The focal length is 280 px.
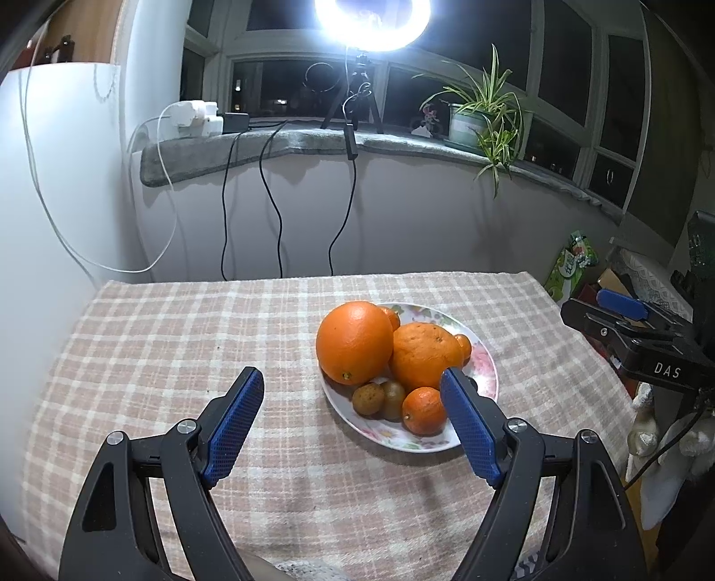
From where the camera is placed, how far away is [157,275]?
20.74 inches

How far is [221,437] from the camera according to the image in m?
0.070

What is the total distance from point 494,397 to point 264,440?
210 millimetres

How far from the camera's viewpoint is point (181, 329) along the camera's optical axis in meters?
0.289

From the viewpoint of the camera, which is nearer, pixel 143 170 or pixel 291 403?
pixel 291 403

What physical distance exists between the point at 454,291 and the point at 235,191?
43.3cm

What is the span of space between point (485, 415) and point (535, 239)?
31.73 inches

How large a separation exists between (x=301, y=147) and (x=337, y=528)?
1.713 ft

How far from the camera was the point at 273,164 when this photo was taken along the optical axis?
0.448 metres

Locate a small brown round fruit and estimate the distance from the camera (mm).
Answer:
(368,398), 205 mm

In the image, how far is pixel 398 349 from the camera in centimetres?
23.5

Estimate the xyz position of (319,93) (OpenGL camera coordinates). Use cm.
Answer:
(-14.6, 91.3, -98.2)

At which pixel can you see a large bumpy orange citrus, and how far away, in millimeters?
(422,352), 223 millimeters

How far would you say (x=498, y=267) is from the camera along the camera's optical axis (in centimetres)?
71.0

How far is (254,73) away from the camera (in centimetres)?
84.8

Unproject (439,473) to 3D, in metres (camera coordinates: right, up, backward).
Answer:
(0.074, -0.150, -0.189)

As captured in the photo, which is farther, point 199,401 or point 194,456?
point 199,401

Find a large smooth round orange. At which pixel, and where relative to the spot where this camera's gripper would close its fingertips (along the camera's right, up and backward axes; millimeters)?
[353, 343], offset (2, 0, -74)

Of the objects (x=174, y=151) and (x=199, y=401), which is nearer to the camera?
(x=199, y=401)

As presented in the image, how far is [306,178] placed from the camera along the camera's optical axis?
1.572ft
